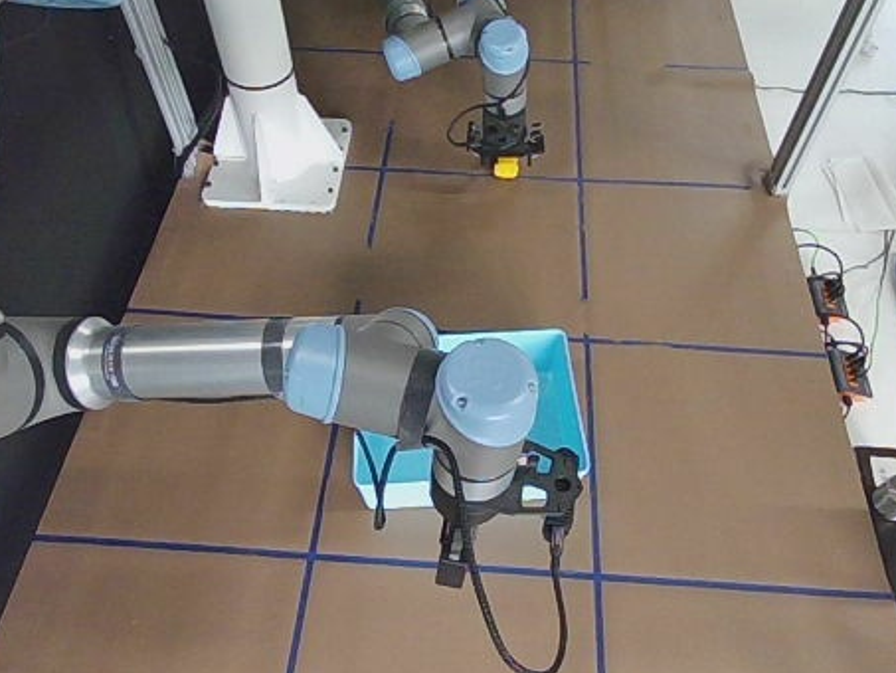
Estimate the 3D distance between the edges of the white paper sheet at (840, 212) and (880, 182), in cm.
11.4
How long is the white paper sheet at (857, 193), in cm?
22.3
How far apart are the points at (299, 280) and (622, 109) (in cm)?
81.1
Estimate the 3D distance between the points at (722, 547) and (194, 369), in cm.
75.9
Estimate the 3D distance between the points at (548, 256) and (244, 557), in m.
0.737
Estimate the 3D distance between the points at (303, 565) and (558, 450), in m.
0.503
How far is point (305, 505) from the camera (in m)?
1.065
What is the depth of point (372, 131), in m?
1.555
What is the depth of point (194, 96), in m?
1.378
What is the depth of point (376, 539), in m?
1.037
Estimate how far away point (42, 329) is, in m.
0.717
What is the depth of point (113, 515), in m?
1.059
